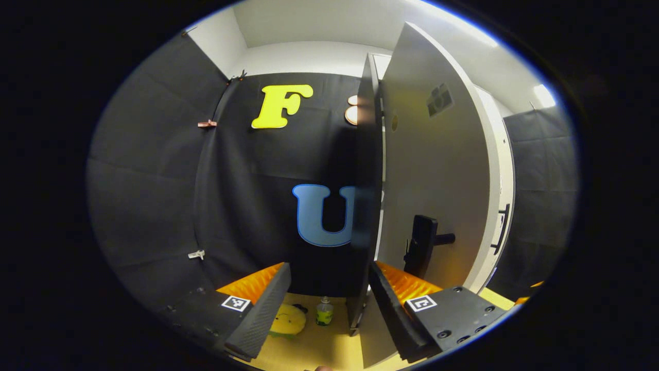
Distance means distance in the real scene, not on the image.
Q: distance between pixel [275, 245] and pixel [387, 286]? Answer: Somewhere around 66.7 cm.
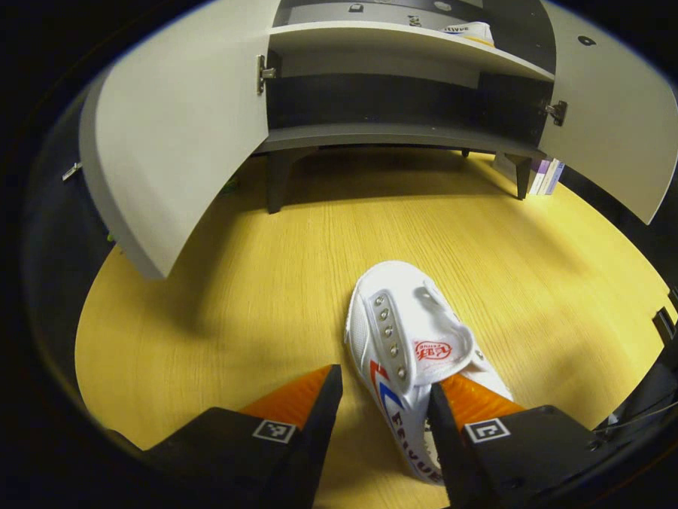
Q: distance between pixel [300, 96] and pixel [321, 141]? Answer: Somewhere around 26.7 cm.
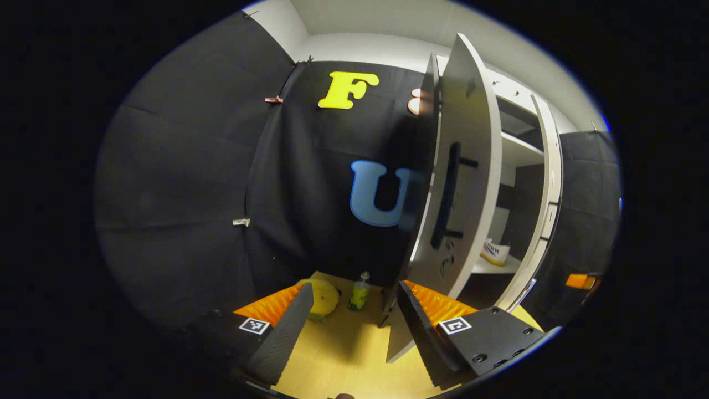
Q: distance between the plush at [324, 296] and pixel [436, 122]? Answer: Somewhere around 67.7 cm.
